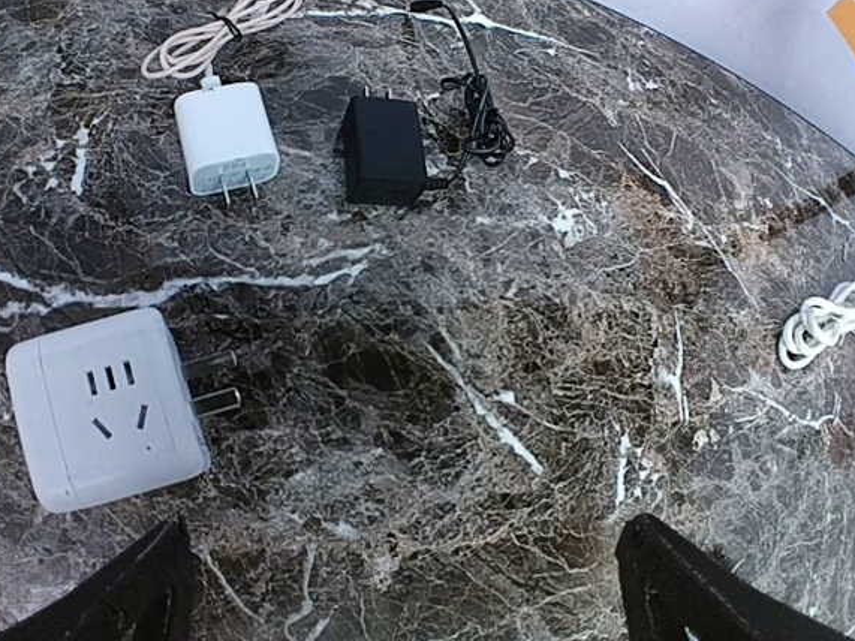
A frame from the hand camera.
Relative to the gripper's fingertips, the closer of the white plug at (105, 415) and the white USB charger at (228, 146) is the white plug.
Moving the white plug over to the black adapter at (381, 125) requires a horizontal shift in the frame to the right.
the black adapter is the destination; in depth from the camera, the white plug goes farther
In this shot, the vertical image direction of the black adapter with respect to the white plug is up.
